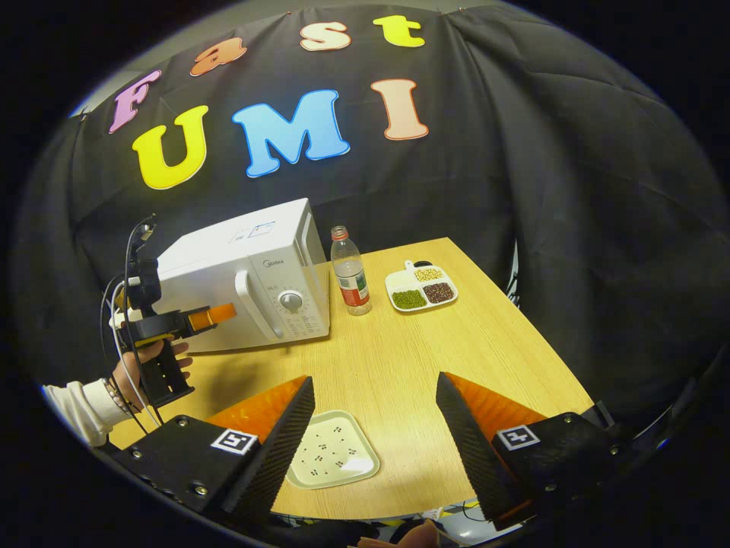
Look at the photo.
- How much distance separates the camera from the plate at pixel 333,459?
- Maybe 25.1 cm.
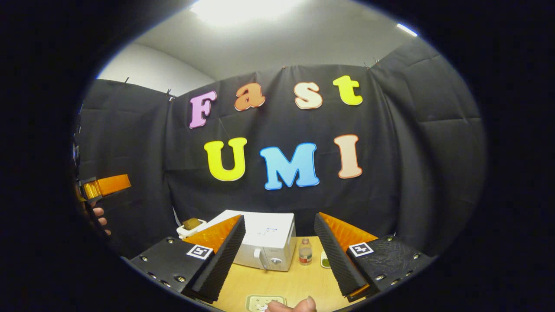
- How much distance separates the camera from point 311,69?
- Maybe 83.4 cm.
